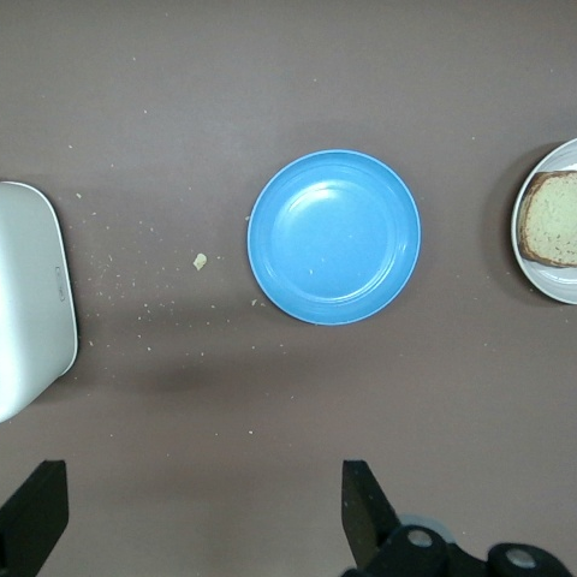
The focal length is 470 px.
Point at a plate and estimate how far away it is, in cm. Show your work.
Pixel: (334, 231)
Edge pixels: (334, 150), (334, 323)
Size in the image = 323 - 150 = 173 px
Physical size: about 19.8 cm
Distance = focal length * physical size / size in the image = 470 * 19.8 / 173 = 53.8 cm
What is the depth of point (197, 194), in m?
0.538
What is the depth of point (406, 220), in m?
0.531
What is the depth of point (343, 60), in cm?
51.8
